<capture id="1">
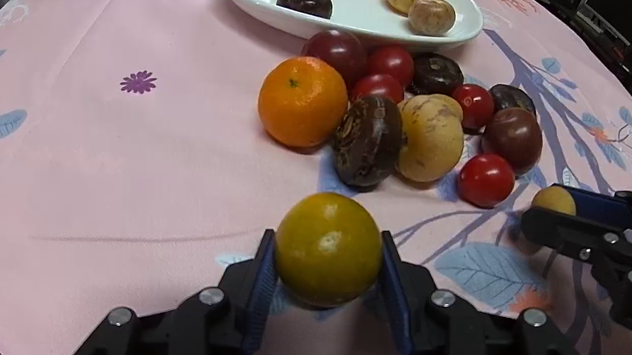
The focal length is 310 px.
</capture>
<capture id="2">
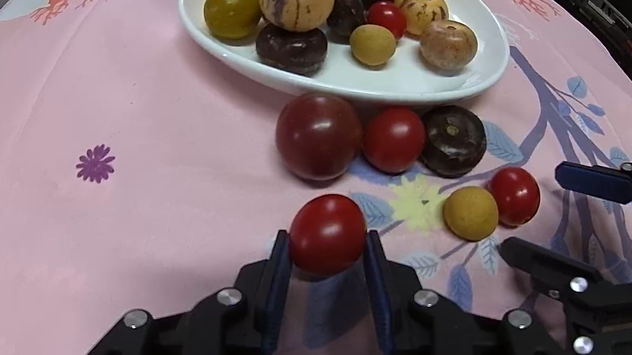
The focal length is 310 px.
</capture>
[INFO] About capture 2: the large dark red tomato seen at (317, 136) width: 38 millimeters
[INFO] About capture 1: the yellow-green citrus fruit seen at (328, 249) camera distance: 94 millimeters
